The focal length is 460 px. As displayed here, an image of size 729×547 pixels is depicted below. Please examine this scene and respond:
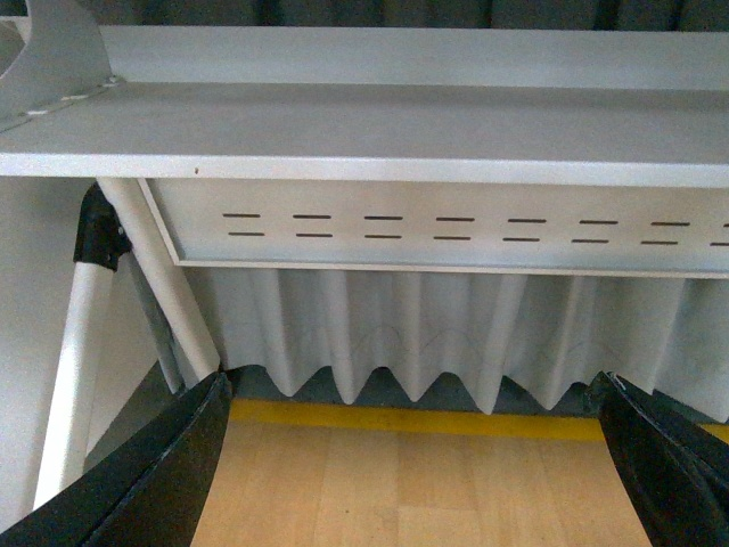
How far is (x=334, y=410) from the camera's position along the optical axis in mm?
844

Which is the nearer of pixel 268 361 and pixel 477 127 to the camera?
pixel 477 127

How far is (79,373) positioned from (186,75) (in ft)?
1.15

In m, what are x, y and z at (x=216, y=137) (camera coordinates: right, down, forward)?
(-0.134, -0.129, 0.411)

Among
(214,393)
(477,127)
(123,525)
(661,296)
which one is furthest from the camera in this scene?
(661,296)

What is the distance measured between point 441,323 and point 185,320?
0.39 metres

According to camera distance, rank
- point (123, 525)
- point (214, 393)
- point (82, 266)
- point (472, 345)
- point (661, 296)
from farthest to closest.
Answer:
point (472, 345), point (661, 296), point (82, 266), point (214, 393), point (123, 525)

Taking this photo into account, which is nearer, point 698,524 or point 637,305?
point 698,524

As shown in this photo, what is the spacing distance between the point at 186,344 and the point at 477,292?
43.6cm

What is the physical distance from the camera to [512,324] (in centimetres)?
69.2

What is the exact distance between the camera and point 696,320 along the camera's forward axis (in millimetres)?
655

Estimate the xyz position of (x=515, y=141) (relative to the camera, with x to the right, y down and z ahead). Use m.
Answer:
(0.133, -0.121, 0.398)

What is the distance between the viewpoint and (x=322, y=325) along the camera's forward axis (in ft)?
2.50

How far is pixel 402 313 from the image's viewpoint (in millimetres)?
707

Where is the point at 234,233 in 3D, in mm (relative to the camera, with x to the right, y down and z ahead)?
(-167, -60, 583)

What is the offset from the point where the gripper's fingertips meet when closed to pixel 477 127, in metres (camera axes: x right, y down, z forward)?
(0.099, -0.166, 0.327)

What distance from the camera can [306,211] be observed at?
56.1 cm

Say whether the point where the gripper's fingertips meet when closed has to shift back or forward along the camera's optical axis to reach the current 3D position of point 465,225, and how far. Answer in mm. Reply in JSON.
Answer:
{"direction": "forward", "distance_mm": 459}

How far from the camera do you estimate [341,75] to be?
52.1 cm

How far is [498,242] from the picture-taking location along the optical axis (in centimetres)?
57.1

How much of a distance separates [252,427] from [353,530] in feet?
0.86

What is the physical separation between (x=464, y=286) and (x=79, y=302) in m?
0.52

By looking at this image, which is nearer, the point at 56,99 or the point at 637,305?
the point at 56,99

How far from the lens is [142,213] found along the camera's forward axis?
534 mm

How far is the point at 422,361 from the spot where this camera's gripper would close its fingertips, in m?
0.69

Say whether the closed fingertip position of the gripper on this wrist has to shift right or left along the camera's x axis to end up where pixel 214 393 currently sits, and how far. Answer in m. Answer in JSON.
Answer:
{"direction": "left", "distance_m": 0.039}
